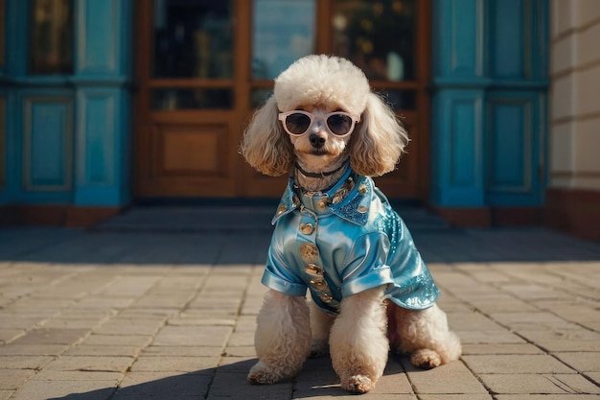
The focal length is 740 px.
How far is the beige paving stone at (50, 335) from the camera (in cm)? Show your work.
Endpoints: (11, 343), (88, 330)
Actual size ≈ 35.8 cm
Size in the image = sqrt((88 - 11)^2 + (343 - 330)^2) = 78 px
Depth = focal length * actual size / size in the image = 740 * 35.8 / 78 = 339.6 cm
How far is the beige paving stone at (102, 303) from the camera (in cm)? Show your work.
Endpoints: (78, 302), (133, 302)
Actual size ≈ 31.0 cm
Size in the image = 133 - 78 = 55 px
Depth = focal length * actual size / size in the image = 740 * 31.0 / 55 = 417.1 cm
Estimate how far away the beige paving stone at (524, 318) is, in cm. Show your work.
Endpoints: (494, 320), (562, 319)
Actual size ≈ 34.7 cm
Size in the image = sqrt((562 - 494)^2 + (320 - 319)^2) = 68 px
Depth = focal length * actual size / size in the image = 740 * 34.7 / 68 = 377.6 cm
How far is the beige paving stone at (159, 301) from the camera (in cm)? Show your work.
Endpoints: (137, 300), (190, 300)
Actual size ≈ 30.4 cm
Size in the image = 190 - 137 = 53 px
Depth = focal length * actual size / size in the image = 740 * 30.4 / 53 = 424.5 cm
